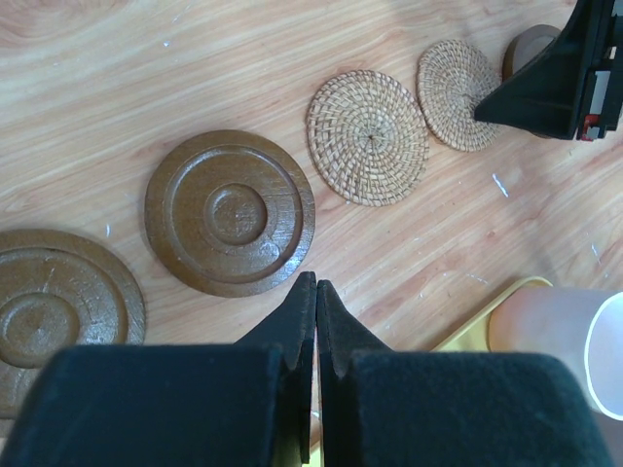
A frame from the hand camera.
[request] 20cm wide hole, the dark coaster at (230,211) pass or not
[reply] Yes.
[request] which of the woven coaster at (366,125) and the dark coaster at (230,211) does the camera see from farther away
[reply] woven coaster
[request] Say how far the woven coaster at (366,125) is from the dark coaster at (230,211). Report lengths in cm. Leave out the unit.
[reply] 12.5
